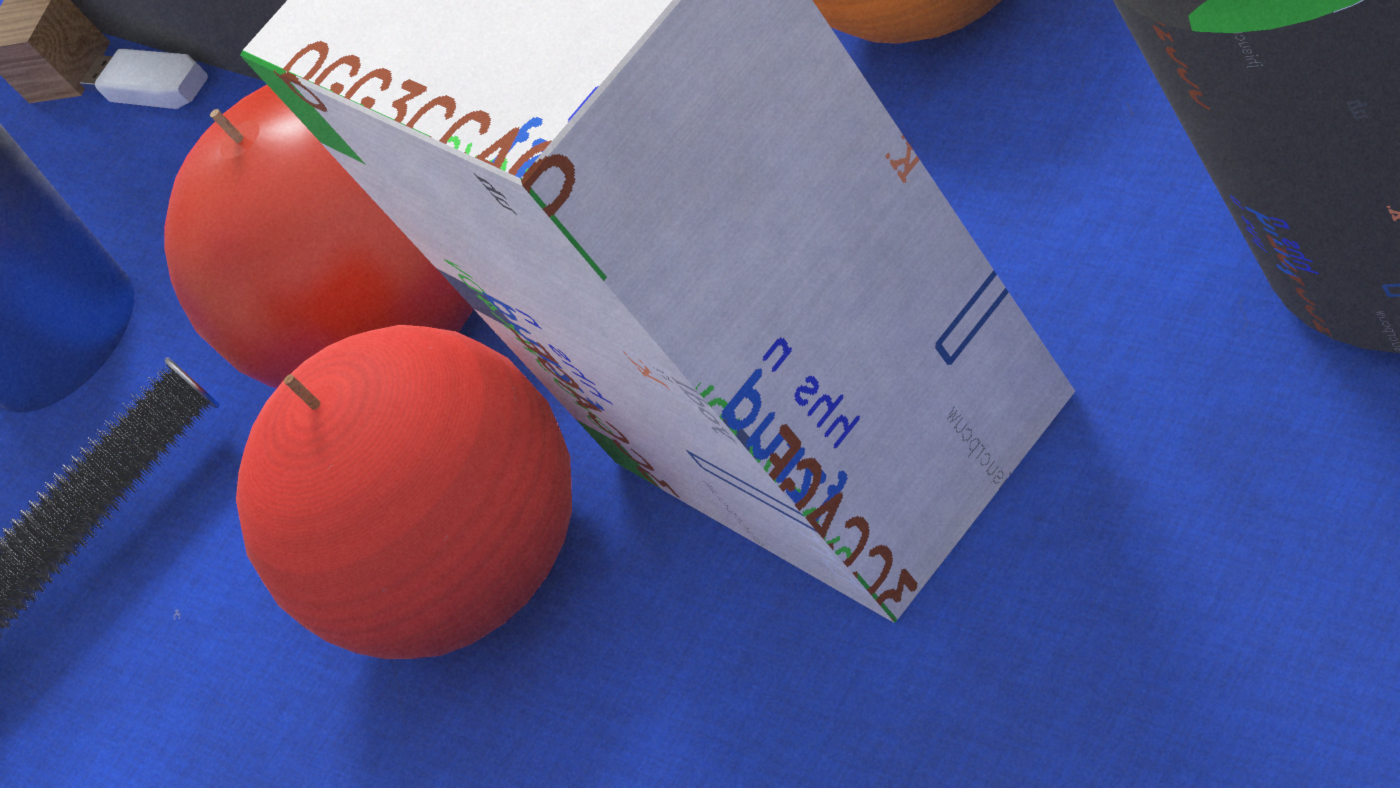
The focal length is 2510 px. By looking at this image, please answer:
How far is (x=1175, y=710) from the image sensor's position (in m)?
0.482

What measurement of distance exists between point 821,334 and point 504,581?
0.109 metres

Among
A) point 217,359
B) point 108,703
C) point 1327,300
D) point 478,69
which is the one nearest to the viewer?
point 478,69

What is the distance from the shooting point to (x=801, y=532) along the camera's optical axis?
0.515m

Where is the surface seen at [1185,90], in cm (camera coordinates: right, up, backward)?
(8.9, 5.6, -46.1)

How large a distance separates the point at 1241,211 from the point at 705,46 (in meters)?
0.118

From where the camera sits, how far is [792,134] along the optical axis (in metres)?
0.464

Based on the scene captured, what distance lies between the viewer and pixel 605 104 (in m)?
0.434

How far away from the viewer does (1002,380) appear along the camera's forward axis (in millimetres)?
524

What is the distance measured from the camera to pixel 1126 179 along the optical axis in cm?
57.1

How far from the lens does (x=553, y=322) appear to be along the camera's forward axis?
1.668ft

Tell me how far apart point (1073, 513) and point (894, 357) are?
0.180 ft

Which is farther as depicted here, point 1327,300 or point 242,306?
point 242,306

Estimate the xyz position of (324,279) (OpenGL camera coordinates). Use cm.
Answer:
(-9.1, 2.8, -60.5)

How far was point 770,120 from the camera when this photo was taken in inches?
18.08

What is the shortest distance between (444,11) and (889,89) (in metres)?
0.186

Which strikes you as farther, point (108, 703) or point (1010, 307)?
point (108, 703)
